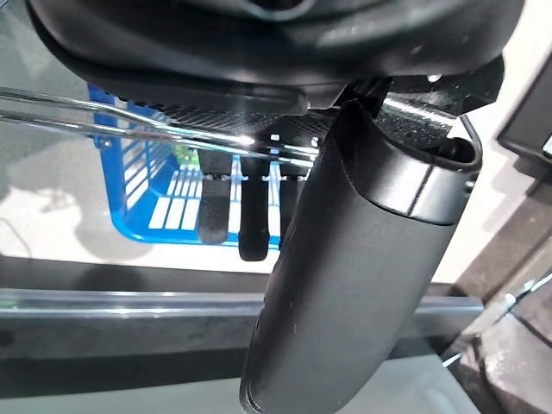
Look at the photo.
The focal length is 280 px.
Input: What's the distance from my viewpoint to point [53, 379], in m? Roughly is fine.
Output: 0.63 m
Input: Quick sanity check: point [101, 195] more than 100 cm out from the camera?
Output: Nope
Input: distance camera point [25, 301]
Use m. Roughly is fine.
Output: 0.55 m
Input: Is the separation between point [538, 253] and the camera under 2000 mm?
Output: Yep
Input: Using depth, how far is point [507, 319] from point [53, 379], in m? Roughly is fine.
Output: 1.61 m
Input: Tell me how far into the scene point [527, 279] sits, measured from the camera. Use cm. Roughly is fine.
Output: 107 cm
